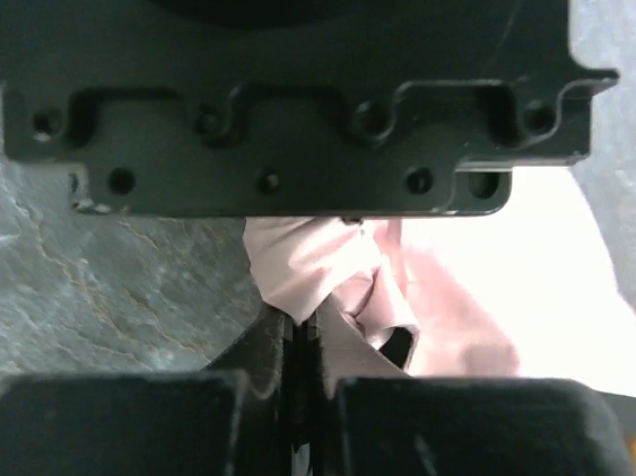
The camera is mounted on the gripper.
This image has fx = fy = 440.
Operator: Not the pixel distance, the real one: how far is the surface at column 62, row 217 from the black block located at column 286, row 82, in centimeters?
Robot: 9.9 centimeters
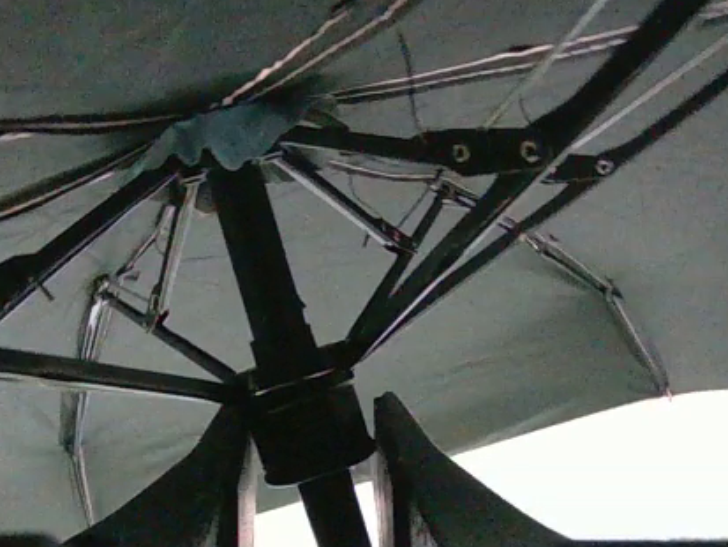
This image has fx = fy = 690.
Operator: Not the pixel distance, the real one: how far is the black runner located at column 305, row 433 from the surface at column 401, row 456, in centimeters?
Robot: 4.6 centimeters
